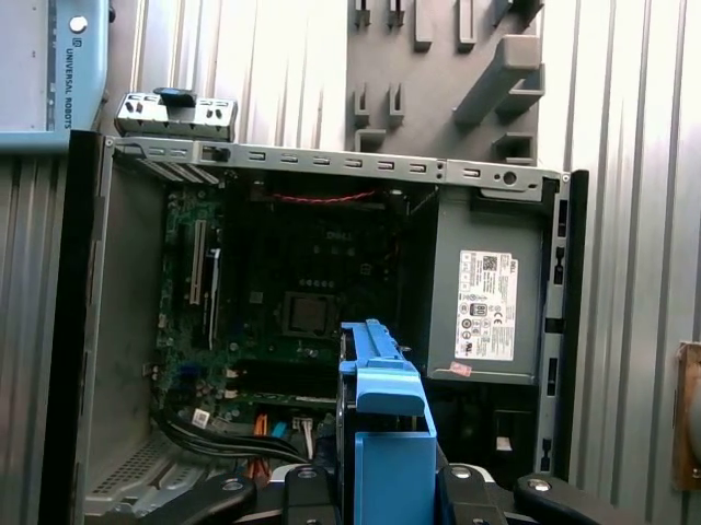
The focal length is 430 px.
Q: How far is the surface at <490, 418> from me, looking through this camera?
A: around 0.319 metres
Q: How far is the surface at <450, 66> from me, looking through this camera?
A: around 0.469 metres
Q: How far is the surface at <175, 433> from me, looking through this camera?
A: around 0.382 metres
